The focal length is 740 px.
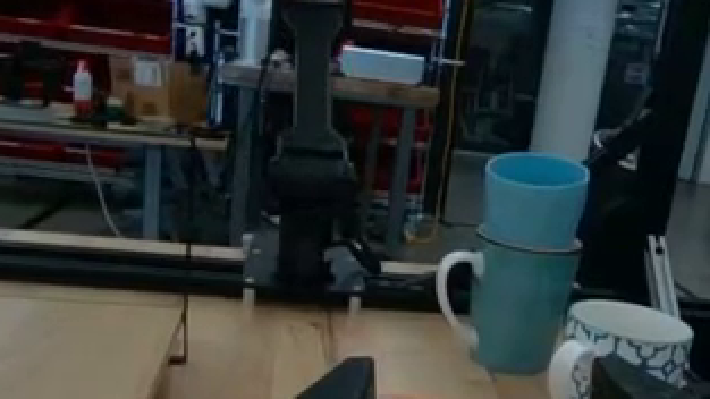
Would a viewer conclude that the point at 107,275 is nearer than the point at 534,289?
No

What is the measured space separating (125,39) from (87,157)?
763 millimetres

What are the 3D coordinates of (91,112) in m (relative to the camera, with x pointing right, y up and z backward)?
(-1.051, 0.344, -3.128)

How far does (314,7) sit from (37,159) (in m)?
3.28

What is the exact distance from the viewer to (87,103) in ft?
10.24

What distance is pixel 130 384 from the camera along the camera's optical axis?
0.45m

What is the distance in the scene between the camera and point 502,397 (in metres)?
0.59

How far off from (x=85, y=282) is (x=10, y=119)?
230.6 cm

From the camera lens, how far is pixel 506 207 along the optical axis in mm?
596

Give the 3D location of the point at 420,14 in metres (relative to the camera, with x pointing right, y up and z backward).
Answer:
(0.371, 1.001, -4.106)

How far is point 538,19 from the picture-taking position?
4.54m

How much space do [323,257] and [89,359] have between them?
33.5 cm

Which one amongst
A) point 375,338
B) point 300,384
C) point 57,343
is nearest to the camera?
point 57,343

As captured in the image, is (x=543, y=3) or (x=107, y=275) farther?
(x=543, y=3)

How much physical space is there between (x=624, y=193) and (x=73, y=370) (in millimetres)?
565

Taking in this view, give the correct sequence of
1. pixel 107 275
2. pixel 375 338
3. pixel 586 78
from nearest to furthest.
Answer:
pixel 375 338, pixel 107 275, pixel 586 78

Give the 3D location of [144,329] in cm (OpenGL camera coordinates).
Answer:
(-15.0, -9.5, -53.9)

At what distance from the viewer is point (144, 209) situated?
3.54 meters

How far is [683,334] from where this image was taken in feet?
1.51

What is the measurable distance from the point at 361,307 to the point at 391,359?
13.8 cm

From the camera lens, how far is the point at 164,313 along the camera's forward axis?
57.3cm

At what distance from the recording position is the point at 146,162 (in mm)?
3395

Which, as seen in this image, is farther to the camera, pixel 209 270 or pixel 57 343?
pixel 209 270
